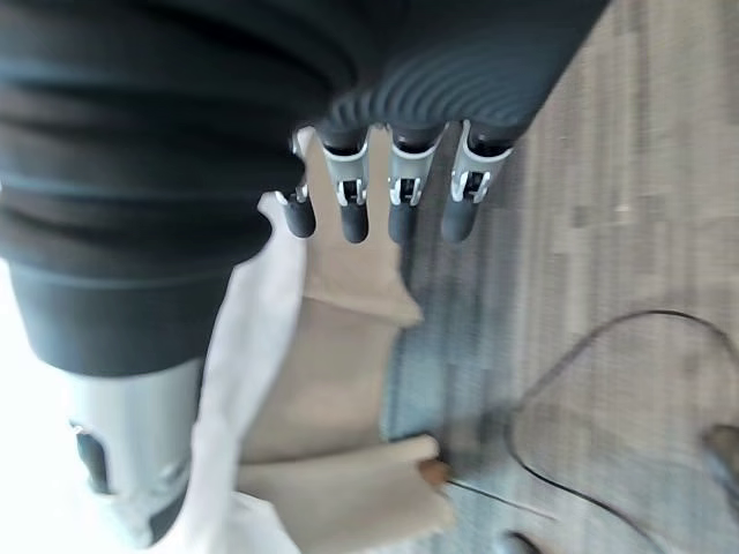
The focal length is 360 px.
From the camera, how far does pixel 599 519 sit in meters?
0.527

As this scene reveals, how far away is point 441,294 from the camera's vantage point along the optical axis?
0.741m

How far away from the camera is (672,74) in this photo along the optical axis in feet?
1.881

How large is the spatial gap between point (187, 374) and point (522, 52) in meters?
0.091

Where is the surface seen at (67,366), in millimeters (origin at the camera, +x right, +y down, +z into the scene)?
(-48, 12, 61)

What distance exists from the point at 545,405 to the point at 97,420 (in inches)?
25.97

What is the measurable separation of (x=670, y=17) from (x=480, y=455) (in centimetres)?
79.8

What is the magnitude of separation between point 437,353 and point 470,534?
1.020 ft

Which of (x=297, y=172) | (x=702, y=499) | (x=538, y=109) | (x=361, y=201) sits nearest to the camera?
(x=297, y=172)

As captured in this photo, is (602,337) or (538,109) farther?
(602,337)

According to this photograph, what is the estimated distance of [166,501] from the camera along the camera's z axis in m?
0.083

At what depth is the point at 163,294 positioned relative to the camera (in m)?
0.061

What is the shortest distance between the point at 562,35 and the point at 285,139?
0.186 feet

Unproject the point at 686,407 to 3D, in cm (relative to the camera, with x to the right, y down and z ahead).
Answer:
(45.5, 15.4, 49.5)

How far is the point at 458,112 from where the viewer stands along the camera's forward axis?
0.281 feet

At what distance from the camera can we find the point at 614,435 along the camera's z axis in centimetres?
53.6

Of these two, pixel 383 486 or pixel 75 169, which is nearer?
pixel 75 169

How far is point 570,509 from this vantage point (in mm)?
550

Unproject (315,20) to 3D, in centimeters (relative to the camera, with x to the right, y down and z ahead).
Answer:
(-0.5, -3.9, 5.1)

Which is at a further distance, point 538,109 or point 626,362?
point 626,362

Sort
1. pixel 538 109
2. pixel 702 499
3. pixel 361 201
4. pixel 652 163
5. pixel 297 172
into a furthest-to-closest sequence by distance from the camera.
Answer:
pixel 652 163 > pixel 702 499 > pixel 361 201 > pixel 538 109 > pixel 297 172

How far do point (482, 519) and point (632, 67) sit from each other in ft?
2.634

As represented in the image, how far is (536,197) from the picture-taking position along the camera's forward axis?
0.660m
